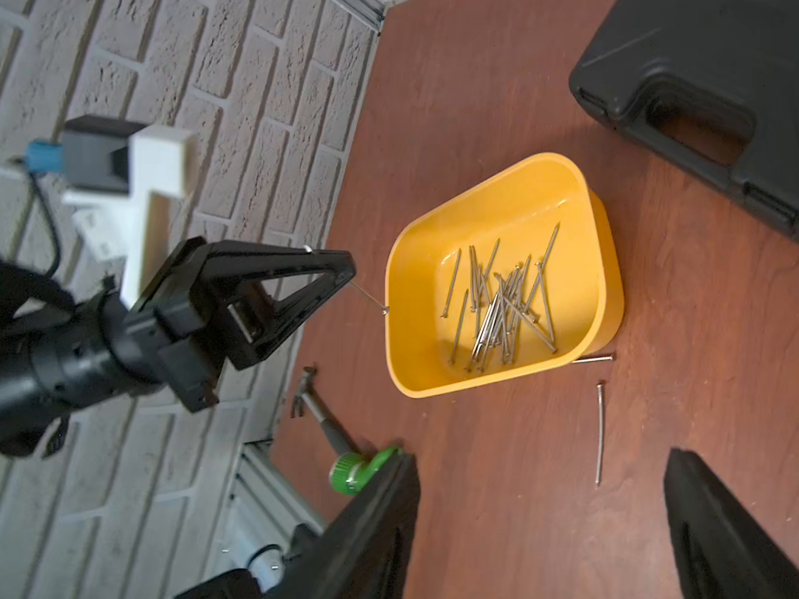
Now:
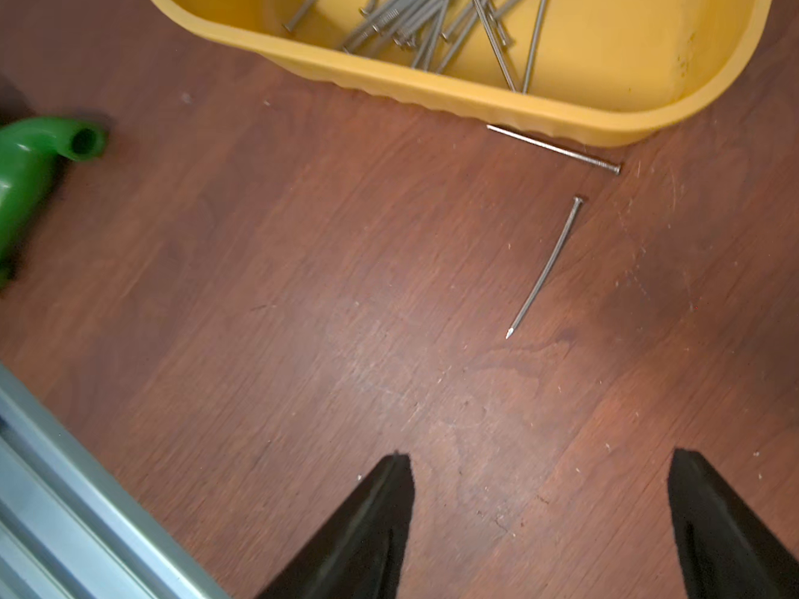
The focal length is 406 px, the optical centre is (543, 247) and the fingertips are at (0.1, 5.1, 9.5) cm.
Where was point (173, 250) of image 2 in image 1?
[438, 497]
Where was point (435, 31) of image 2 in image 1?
[504, 331]
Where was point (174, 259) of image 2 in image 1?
[439, 502]
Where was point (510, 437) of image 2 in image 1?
[624, 558]
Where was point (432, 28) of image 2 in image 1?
[503, 330]
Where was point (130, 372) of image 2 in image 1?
[437, 577]
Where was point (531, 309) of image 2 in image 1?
[603, 464]
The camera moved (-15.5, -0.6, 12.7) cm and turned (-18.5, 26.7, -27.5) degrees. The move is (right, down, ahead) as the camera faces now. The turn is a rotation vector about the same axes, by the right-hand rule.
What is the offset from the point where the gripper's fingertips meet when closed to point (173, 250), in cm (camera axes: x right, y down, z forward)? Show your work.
In image 1: (438, 497)
Lens distortion: small, but non-square pixels can throw off triangulation
Depth ≈ 21.8 cm
Right of the camera = (x − centre x) × depth ÷ focal length = (173 − 543) × 21.8 ÷ 406 = -19.9 cm
Down from the camera = (y − centre y) × depth ÷ focal length = (250 − 247) × 21.8 ÷ 406 = 0.2 cm
Offset = (right, down, depth) − fingertips = (-19.9, 0.2, 21.8) − (0.1, 5.1, 9.5) = (-20.0, -4.9, 12.3) cm
Between the fingers? no
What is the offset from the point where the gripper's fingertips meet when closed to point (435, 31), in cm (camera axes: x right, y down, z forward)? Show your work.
In image 1: (504, 331)
Lens distortion: small
With the camera's turn undone = (504, 331) rotated by (18.5, -26.7, 27.5) degrees = (285, 120)
Parallax in x = 285 − 435 = -150 px
Pixels from centre = 285 − 543 = -258 px
Depth = (focal length × move right − pixels from centre × move ahead) ÷ parallax = (406 × (-15.5) − (-258) × 12.7) ÷ (-150) = (-6293 − (-3276.6)) ÷ (-150) = -3016.4 ÷ (-150) = 20.1 cm
Right of the camera ≈ -5.4 cm
Down from the camera ≈ -10.0 cm
Offset = (right, down, depth) − fingertips = (-5.4, -10.0, 20.1) − (0.1, 5.1, 9.5) = (-5.5, -15.1, 10.6) cm
Between the fingers? no
